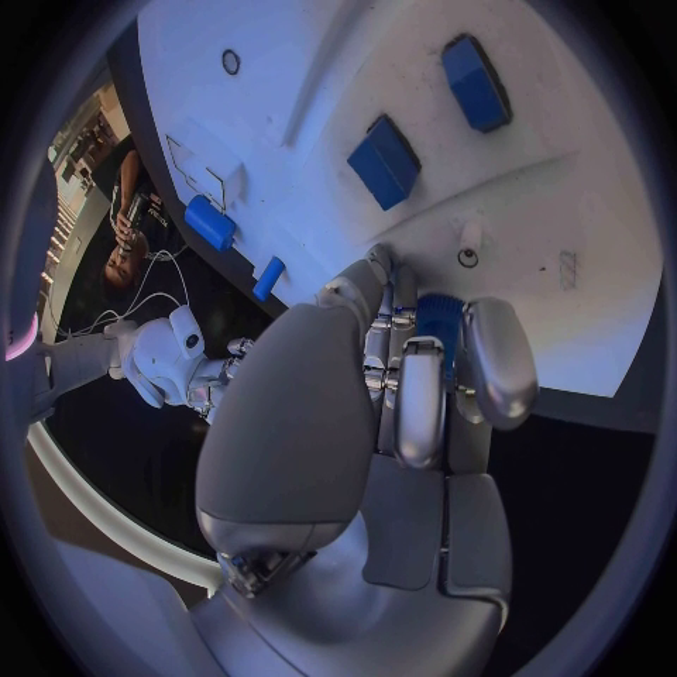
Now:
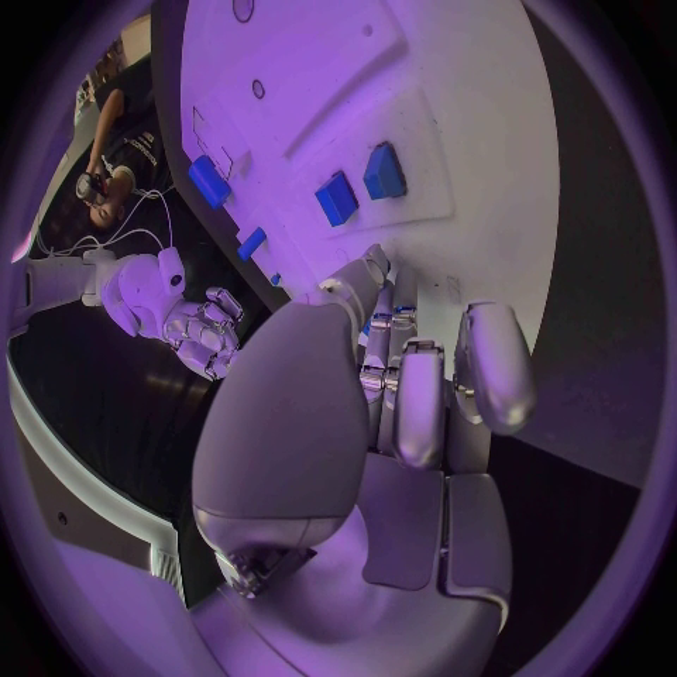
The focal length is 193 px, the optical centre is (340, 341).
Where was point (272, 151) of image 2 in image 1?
[268, 143]
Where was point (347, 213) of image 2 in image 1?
[409, 179]
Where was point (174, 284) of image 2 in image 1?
[190, 345]
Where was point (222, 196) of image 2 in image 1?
[226, 234]
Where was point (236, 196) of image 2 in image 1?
[241, 230]
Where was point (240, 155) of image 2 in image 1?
[231, 172]
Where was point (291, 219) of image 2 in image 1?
[312, 231]
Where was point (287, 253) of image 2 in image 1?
[314, 278]
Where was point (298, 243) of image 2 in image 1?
[327, 261]
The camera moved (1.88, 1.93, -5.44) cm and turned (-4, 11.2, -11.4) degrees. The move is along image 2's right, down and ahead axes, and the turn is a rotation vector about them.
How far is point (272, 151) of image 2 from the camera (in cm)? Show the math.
In image 1: (268, 143)
Lens distortion: too large to triangulate
Depth ≈ 12.7 cm
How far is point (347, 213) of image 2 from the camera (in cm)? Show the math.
In image 1: (409, 179)
Lens distortion: too large to triangulate
Depth ≈ 11.6 cm
